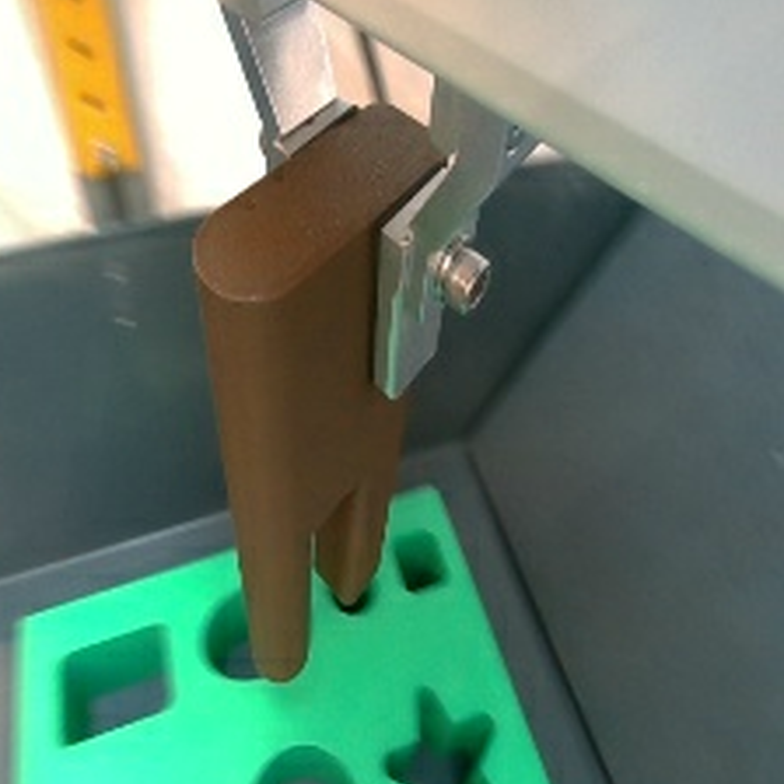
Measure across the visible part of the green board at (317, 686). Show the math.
Real size ≈ 24.1 cm
Opposite edges: (19, 686), (509, 686)
Apparent size = 509 - 19 = 490 px
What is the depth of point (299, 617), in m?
0.185
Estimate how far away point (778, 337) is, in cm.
27.8
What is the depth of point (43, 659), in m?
0.268
